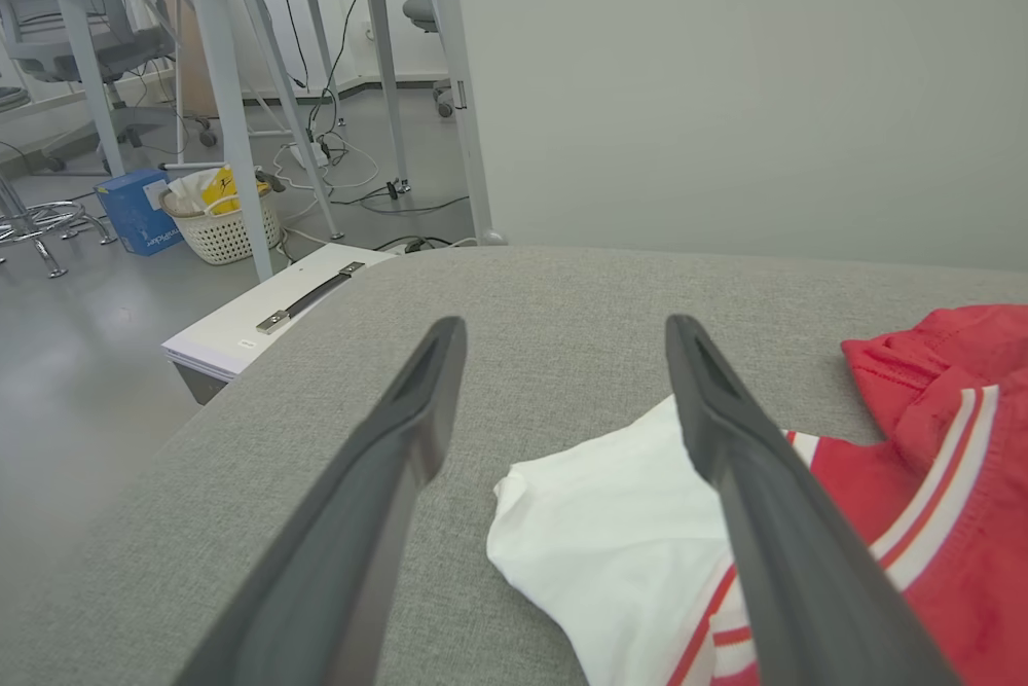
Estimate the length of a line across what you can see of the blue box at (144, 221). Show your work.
Actual span ≈ 21.6 cm
Edges: (128, 174), (155, 252)
Span in pixels = sqrt((155 - 128)^2 + (252 - 174)^2) = 83 px
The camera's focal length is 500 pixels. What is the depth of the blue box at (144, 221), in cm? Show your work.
Distance from the camera = focal length * actual span / span in pixels = 500 * 21.6 / 83 = 130.1 cm
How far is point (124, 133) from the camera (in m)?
2.26
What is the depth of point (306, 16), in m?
2.46
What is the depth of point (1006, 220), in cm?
53.4
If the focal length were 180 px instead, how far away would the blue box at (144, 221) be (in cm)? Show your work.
Distance from the camera = focal length * actual span / span in pixels = 180 * 21.6 / 83 = 46.8 cm
